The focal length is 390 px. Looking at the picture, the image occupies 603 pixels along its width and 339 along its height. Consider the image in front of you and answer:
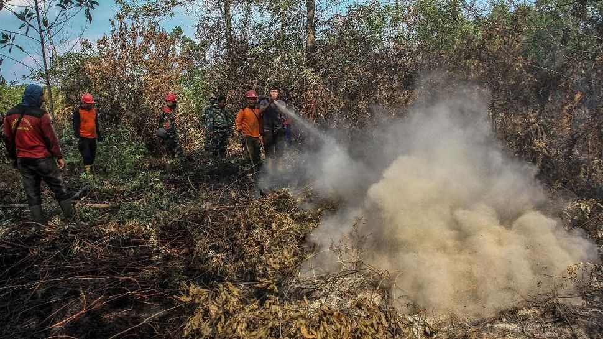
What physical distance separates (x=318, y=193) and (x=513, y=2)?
608 centimetres

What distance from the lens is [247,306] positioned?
11.2 ft

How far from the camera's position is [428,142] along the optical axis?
6371 mm

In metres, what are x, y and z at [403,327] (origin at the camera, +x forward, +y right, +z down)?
(3.16, 0.82, 1.28)

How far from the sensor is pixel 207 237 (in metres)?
4.57

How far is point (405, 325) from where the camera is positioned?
126 inches

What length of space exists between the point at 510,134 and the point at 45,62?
8779 mm

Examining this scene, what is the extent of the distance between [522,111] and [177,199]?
6759mm

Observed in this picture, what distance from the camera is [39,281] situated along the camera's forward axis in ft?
13.2

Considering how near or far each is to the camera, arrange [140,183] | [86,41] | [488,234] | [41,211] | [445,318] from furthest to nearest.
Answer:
1. [86,41]
2. [140,183]
3. [41,211]
4. [488,234]
5. [445,318]

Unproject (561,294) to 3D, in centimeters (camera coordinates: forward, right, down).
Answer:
(416, 277, 133)

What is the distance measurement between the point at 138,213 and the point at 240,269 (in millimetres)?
2207

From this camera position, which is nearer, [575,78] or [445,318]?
[445,318]

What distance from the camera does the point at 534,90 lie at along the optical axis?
26.2ft

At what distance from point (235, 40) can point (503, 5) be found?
6976 millimetres

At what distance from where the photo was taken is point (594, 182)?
20.7ft

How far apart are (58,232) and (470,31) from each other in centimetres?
1010

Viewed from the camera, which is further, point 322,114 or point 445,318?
point 322,114

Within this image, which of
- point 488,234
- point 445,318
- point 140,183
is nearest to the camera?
point 445,318

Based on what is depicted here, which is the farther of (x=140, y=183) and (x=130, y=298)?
(x=140, y=183)

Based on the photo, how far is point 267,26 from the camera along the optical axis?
11.2 metres

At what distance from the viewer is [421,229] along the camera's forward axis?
479cm

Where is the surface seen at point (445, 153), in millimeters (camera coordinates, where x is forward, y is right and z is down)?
(5848, 2160, -243)
